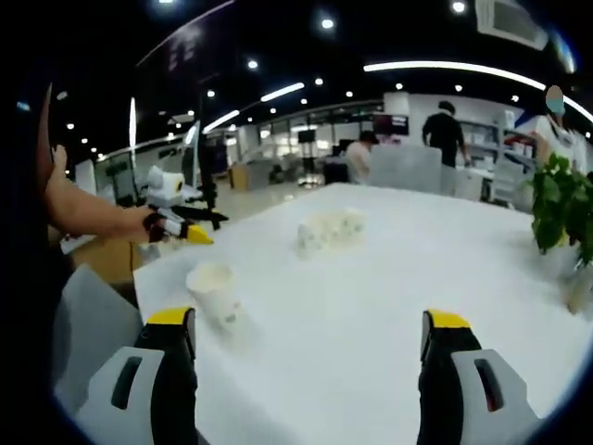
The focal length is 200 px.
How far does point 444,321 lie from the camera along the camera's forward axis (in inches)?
2.91

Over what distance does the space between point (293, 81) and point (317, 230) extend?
15.824 feet

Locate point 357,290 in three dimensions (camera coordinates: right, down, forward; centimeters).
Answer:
(9.1, 11.7, 33.0)

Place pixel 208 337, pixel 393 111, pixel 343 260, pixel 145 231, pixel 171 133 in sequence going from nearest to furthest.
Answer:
pixel 208 337 < pixel 145 231 < pixel 343 260 < pixel 393 111 < pixel 171 133

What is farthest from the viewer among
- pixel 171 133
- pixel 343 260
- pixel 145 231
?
pixel 171 133

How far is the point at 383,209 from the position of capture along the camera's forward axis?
0.727 meters

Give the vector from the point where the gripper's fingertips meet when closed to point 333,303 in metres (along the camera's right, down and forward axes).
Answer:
(0.034, 0.075, 0.181)

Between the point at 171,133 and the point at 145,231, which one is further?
the point at 171,133

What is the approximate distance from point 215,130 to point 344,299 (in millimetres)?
6467

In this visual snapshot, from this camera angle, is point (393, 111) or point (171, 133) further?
point (171, 133)

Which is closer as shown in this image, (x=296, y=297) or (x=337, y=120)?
(x=296, y=297)

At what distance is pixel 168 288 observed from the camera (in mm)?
356

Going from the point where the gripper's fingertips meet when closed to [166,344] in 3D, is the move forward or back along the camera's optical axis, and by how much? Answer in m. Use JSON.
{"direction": "back", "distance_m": 0.065}

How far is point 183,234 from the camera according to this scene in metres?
0.283

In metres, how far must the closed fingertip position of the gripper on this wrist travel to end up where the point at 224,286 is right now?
0.153

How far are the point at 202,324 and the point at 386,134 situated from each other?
3.134m

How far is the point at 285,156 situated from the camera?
5729 mm

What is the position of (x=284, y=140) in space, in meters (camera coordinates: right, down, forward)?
(-0.638, -2.572, 5.547)

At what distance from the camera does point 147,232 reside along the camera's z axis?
0.979 ft

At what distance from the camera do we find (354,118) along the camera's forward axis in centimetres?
515.1

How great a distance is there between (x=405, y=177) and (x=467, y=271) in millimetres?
823

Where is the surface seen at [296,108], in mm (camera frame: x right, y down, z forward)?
(-275, -3540, 5230)

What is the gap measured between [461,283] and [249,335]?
399 millimetres

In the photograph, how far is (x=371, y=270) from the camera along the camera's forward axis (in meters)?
0.383

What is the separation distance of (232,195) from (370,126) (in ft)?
14.677

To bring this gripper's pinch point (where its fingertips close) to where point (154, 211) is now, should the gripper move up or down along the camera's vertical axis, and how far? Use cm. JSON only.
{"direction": "up", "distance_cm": 8.1}

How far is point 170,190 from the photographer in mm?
305
